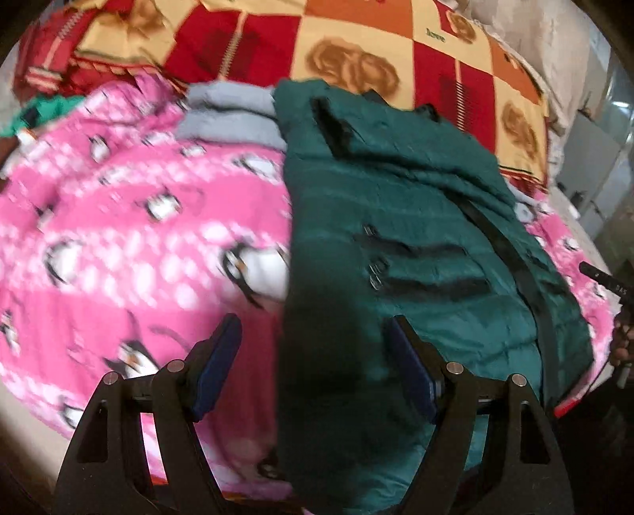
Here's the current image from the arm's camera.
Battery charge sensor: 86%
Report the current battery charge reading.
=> The battery charge reads 86%.
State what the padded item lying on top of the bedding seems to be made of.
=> It seems to be made of a quilted, padded synthetic fabric.
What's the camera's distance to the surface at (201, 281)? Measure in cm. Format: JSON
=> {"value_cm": 14.2}
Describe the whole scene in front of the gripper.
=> The view looks down on a bed-like surface covered with patterned bedding, with a padded item and a small folded pile of cloth on top. The dark jaws of a gripper reach in from the bottom edge, and part of another dark device shows at the right with a hand beside it.
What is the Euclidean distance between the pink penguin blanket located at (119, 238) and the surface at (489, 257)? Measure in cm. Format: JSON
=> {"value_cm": 32.5}
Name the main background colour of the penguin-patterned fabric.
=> Bright pink
